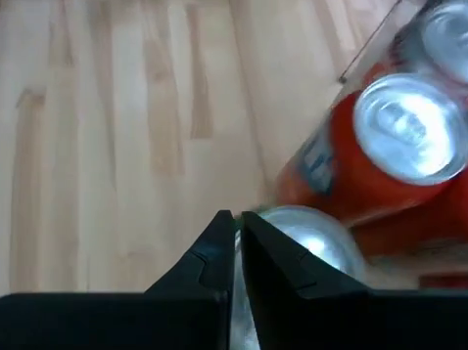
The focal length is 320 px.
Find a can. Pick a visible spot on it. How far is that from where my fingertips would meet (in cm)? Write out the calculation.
Where the fingertips would meet: pixel (243, 227), depth ≈ 10.9 cm
Can: pixel (378, 160), depth ≈ 13.8 cm
Ahead = object depth − fingertip depth = 13.8 − 10.9 = 2.9 cm
Right of the fingertips ≈ 6.2 cm
Down from the fingertips ≈ -2.4 cm
Distance = √(ahead² + right² + down²) = √(2.9² + 6.2² + (-2.4)²) = 7.3 cm
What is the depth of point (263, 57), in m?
0.480
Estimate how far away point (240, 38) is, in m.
0.489
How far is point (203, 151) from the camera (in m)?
0.421
